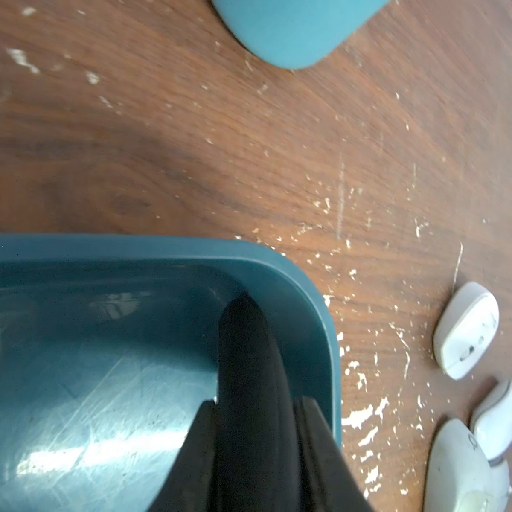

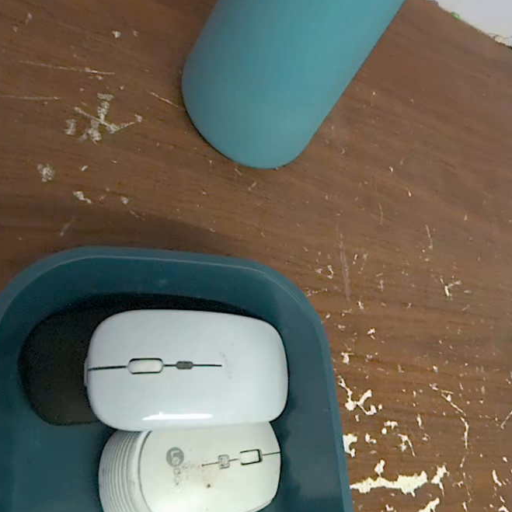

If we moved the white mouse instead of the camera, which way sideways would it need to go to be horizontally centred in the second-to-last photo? Left
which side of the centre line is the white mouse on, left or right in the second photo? Left
